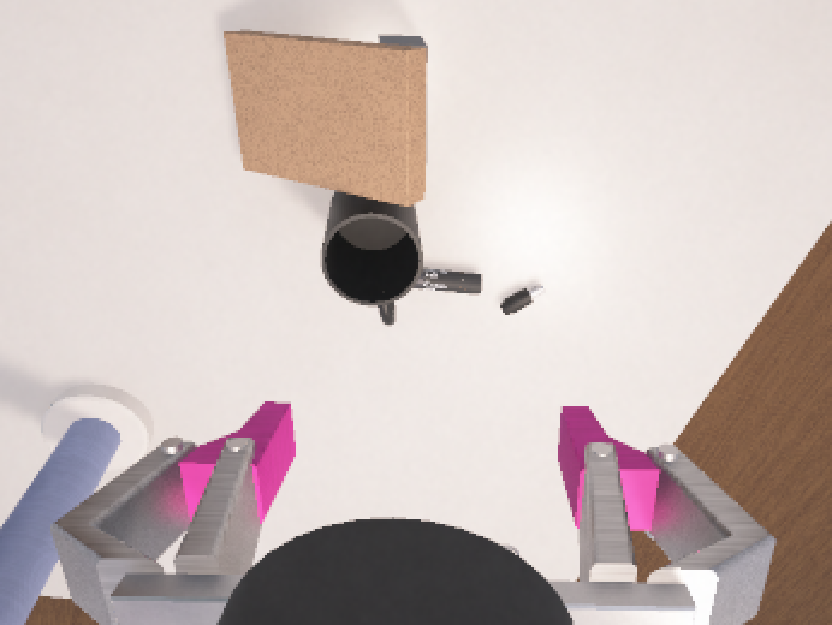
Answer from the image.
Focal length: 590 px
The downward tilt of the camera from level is 60°.
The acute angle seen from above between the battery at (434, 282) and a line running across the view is 8°.
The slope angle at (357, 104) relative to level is 35°.
